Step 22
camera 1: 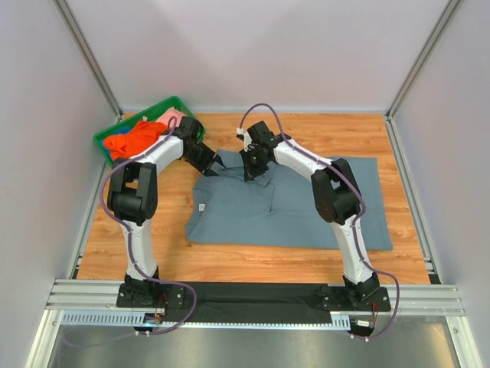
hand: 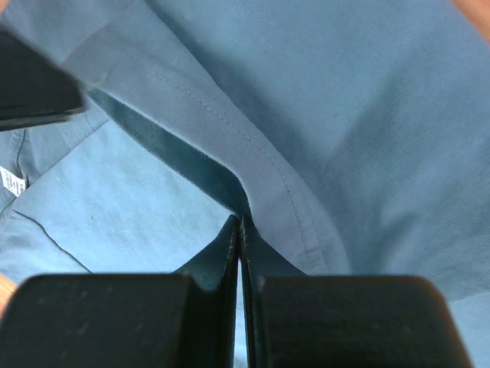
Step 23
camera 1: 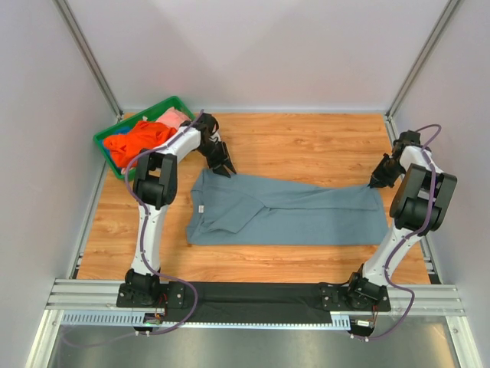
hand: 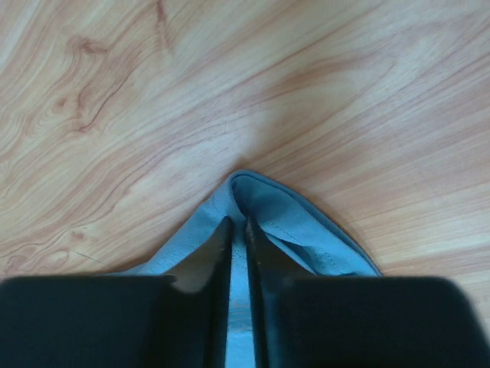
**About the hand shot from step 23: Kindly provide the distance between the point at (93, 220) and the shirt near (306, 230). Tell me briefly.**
That's roughly 5.6 inches.

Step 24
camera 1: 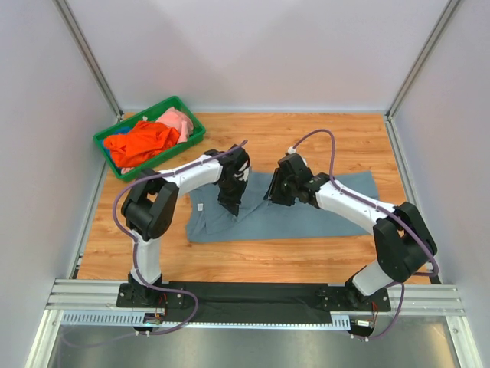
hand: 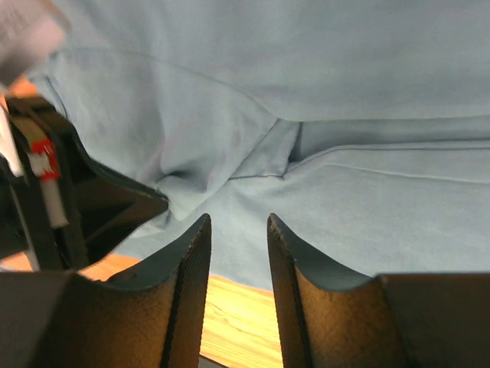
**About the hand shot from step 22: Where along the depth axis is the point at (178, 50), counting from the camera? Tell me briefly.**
It's about 5.0 inches away.

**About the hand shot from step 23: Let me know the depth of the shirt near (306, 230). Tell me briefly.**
Estimated at 6.1 inches.

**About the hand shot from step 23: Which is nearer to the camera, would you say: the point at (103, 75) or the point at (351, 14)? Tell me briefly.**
Going with the point at (351, 14).

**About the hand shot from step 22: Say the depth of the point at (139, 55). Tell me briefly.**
It's roughly 4.7 inches from the lens.

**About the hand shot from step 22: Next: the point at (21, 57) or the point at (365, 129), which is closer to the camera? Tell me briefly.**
Pretty sure it's the point at (21, 57).

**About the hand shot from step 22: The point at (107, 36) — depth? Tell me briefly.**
4.8 inches.

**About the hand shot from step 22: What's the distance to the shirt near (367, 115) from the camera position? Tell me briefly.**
That's 5.1 inches.

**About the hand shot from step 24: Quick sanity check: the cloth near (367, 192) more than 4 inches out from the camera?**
Yep

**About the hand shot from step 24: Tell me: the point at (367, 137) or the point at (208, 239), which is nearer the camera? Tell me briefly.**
That would be the point at (208, 239).

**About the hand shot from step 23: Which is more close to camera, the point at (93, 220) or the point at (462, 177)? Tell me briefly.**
Pretty sure it's the point at (462, 177).

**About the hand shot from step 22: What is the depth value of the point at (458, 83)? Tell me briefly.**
The depth is 4.5 inches.

